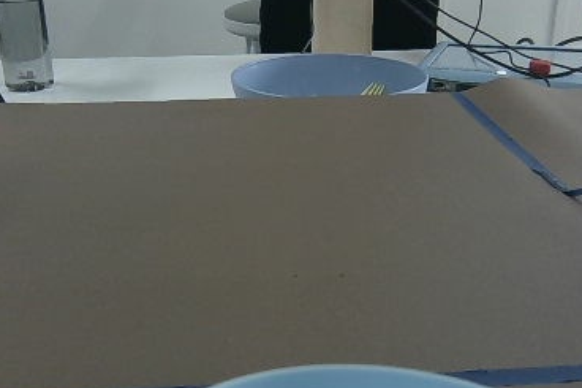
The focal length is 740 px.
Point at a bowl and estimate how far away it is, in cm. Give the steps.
Pixel: (320, 75)
Edges: (231, 76), (426, 76)
Apparent span = 426 - 231 = 195 px
Physical span: about 19.7 cm
Depth = focal length * physical span / apparent span = 740 * 19.7 / 195 = 74.8 cm
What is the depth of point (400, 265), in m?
0.354
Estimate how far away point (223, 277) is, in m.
0.344
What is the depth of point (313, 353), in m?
0.287
